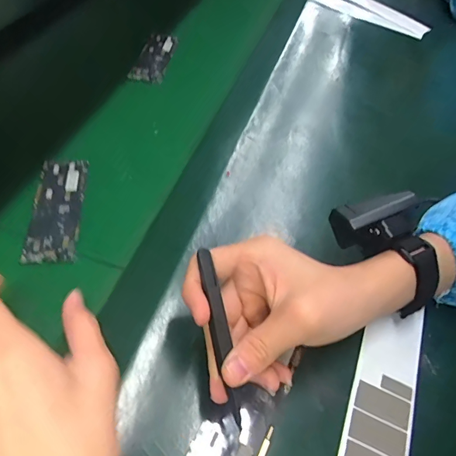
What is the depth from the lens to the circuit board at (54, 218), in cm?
37.0
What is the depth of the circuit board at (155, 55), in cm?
55.4
